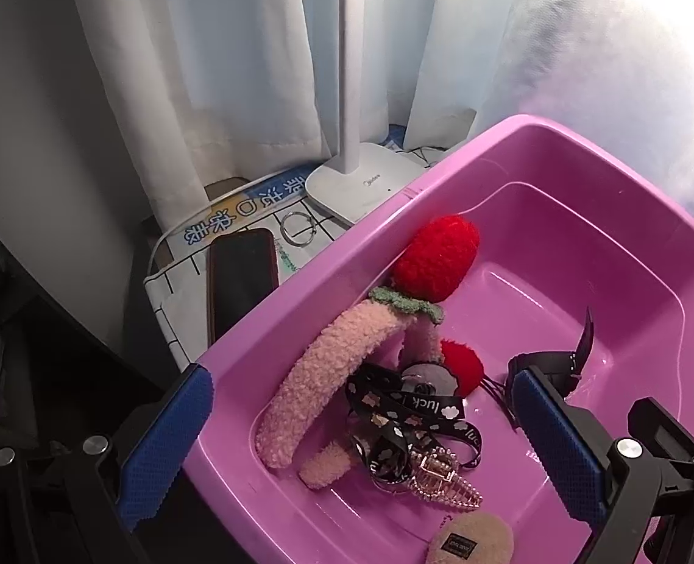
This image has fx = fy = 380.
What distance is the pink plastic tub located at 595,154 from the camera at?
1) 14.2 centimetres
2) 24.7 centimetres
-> 2
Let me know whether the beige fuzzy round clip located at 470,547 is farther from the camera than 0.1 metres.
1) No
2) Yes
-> 2
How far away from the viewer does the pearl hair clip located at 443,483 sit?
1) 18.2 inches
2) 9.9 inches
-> 2
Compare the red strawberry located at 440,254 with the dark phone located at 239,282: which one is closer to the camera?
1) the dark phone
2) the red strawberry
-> 2
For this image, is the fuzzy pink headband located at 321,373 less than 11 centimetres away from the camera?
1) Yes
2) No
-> 2
